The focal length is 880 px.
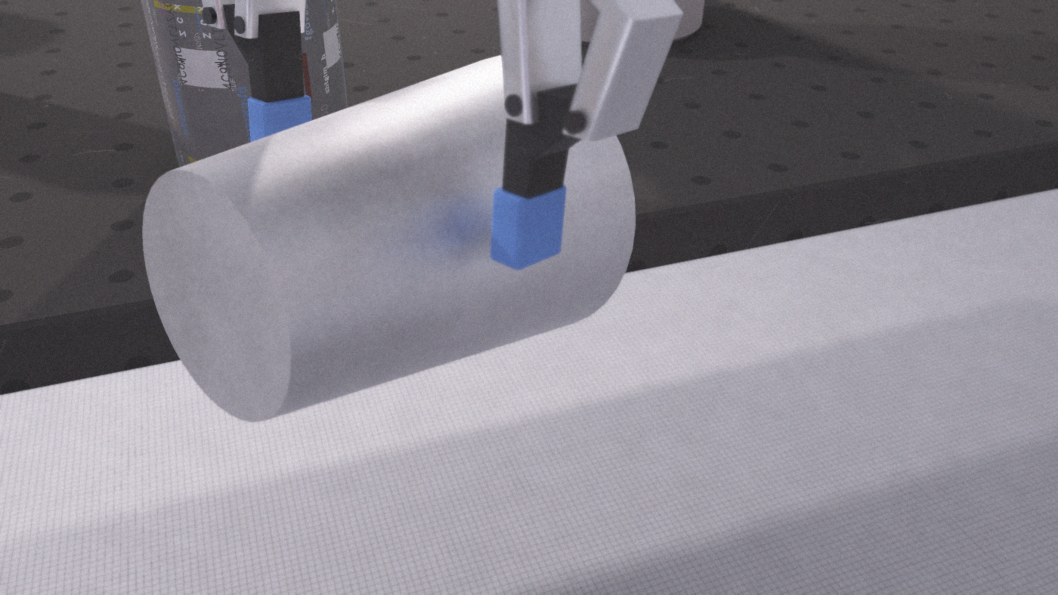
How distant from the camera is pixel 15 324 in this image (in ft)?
1.036

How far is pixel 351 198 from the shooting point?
18.8 cm

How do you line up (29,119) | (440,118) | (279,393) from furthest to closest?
(29,119)
(440,118)
(279,393)

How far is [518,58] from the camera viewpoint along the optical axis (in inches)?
6.74

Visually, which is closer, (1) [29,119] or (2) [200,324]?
(2) [200,324]

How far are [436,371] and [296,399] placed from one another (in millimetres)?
1551

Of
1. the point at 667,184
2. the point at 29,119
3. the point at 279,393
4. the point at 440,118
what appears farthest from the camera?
the point at 29,119

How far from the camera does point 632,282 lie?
2.008 meters

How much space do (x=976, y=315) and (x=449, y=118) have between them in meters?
1.970

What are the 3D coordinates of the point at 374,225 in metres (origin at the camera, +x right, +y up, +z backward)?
(-0.033, 0.015, -0.189)

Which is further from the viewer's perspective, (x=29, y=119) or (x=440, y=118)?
(x=29, y=119)

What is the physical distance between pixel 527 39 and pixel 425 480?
1.377 meters

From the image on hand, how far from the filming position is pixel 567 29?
17.8 centimetres

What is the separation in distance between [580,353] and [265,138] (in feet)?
5.246

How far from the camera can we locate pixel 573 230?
22.5 centimetres

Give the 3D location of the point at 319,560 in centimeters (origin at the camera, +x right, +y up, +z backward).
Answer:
(-31.9, -40.1, -134.6)

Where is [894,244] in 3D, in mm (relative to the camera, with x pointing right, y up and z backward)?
(896, 131, -2167)

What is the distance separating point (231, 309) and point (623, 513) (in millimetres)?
1308

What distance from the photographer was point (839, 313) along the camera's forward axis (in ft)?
6.282

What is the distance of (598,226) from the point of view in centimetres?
23.1

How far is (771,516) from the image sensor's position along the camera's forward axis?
1.430m

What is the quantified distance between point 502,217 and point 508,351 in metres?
1.604
